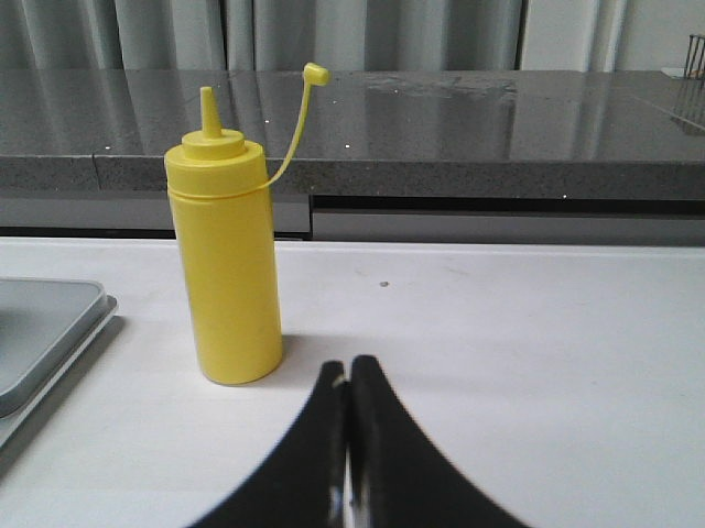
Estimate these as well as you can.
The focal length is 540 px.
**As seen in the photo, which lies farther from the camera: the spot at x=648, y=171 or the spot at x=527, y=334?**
spot at x=648, y=171

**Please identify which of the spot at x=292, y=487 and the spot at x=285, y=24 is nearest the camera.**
spot at x=292, y=487

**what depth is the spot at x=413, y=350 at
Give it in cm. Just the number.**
43.4

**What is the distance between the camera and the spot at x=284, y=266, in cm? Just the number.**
55.8

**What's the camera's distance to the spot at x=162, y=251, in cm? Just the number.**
59.4

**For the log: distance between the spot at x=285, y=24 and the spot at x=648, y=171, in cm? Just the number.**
82.0

